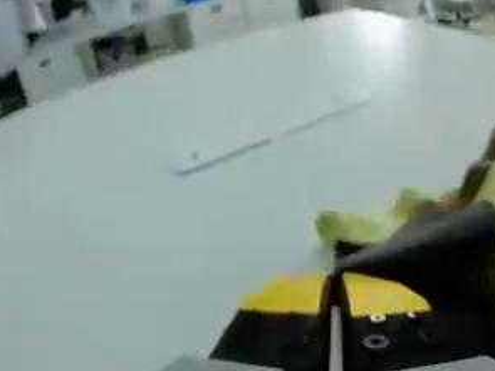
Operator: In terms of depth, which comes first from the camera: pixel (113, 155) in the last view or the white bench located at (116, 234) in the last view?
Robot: The white bench located at (116, 234) in the last view is closer.
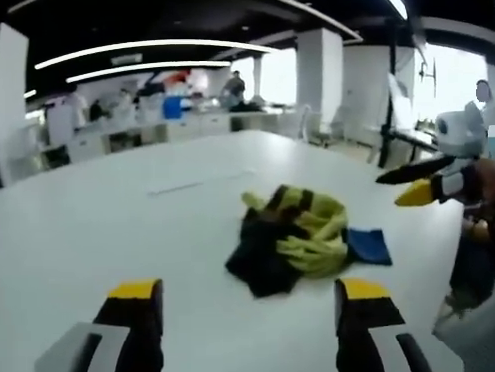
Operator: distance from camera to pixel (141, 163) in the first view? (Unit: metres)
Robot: That's 0.477m.
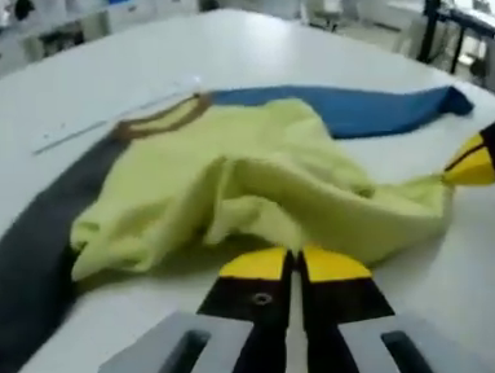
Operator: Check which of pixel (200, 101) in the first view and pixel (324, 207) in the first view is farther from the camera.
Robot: That would be pixel (200, 101) in the first view.
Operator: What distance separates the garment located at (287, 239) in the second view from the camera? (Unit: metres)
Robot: Estimated at 0.283m.
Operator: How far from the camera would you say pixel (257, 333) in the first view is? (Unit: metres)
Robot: Looks like 0.088m.
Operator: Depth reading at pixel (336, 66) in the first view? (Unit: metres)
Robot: 0.642m, roughly.
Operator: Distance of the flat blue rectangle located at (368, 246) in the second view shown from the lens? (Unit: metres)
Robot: Somewhere near 0.309m.
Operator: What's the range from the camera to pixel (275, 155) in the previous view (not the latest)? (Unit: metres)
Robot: Its depth is about 0.805m.
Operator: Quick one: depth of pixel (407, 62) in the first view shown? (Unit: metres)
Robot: It's about 0.597m away.
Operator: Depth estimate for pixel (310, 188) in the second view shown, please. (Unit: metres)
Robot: The camera is 0.526m from pixel (310, 188) in the second view shown.
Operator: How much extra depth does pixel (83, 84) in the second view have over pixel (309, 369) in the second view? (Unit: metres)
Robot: It's 4.099m deeper.
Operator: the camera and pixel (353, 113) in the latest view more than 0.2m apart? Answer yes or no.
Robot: Yes
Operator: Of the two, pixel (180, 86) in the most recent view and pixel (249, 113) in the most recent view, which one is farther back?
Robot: I'd go with pixel (180, 86) in the most recent view.
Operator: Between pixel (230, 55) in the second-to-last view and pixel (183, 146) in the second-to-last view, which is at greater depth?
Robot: Pixel (230, 55) in the second-to-last view is deeper.
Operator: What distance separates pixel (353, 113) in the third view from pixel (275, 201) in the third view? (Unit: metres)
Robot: They're about 0.242m apart.
